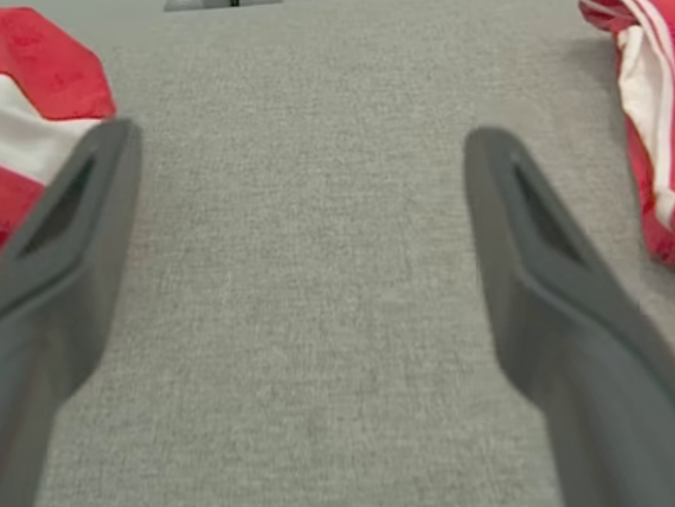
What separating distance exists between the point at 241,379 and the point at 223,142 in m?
0.116

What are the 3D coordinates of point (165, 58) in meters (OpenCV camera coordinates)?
(-0.083, -0.095, 0.389)

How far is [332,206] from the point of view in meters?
0.287

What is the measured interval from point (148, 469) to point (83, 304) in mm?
146

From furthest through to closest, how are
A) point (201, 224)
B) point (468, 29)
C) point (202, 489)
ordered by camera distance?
point (468, 29)
point (201, 224)
point (202, 489)

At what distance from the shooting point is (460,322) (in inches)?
9.70

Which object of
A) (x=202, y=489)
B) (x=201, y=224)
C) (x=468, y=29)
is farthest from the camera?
(x=468, y=29)

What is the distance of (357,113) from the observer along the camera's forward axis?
0.330 meters

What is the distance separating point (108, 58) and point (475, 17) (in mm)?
183

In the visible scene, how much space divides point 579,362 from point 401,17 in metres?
0.354

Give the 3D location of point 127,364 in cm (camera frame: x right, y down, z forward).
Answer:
(-6.0, 3.1, 24.3)

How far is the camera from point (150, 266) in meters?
0.271

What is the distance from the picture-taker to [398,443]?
221 millimetres

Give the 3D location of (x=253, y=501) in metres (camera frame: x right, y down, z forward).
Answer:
(-0.021, 0.059, 0.214)

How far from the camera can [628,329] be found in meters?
0.077

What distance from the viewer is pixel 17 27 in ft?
0.794

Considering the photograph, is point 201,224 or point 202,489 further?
point 201,224

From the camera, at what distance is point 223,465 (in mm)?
220

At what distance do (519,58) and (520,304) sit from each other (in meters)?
0.296

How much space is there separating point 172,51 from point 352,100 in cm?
11.0

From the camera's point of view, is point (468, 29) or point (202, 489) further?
point (468, 29)

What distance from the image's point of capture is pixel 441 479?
21.4cm
